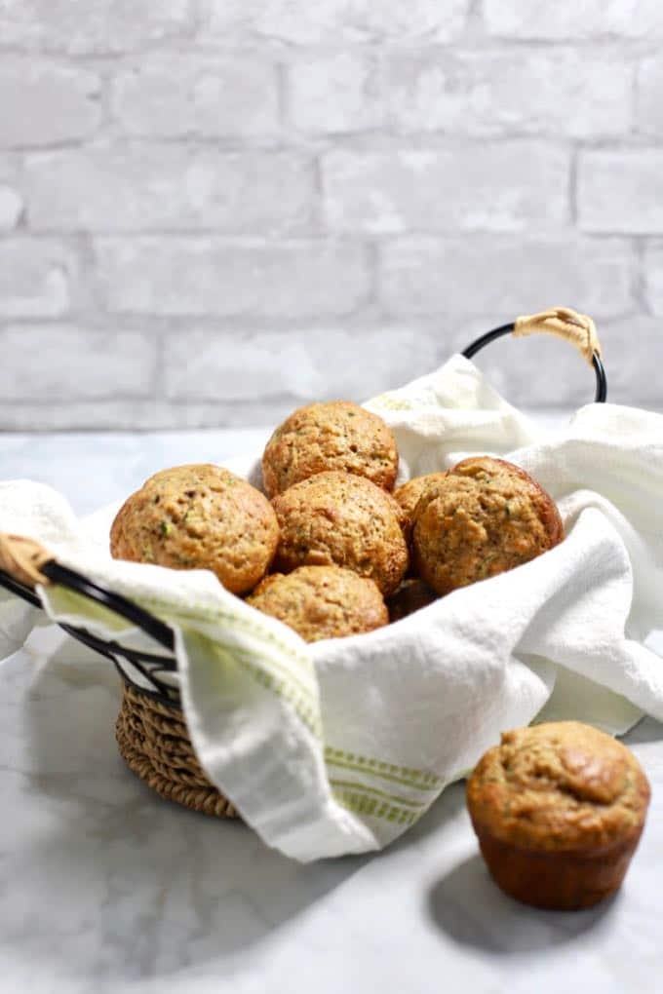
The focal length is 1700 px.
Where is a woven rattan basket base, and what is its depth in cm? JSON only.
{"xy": [165, 754], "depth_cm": 69.3}
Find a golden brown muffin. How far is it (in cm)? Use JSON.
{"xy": [559, 813], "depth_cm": 62.3}
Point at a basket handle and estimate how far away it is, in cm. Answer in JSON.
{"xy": [559, 328], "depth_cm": 92.5}
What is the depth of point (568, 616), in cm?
74.5
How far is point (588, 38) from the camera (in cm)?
123.8
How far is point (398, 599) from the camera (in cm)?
76.2
